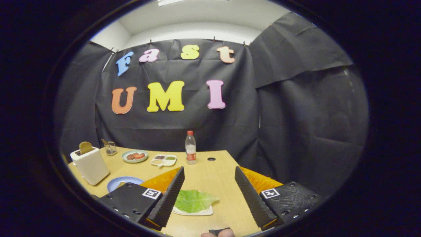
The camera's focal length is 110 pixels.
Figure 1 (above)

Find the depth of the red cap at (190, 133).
59.2cm
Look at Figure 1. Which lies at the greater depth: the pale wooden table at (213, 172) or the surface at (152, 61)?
the surface at (152, 61)
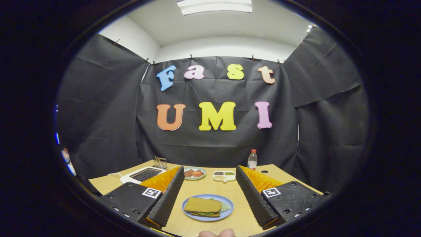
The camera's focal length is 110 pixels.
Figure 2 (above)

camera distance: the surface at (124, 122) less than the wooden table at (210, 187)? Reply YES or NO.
NO
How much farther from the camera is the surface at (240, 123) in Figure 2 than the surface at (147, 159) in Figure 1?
44.7cm
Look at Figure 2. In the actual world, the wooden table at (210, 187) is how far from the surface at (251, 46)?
199.9cm
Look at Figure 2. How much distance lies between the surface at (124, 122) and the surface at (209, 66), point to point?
117.6cm
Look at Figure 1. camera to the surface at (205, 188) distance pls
34.2cm
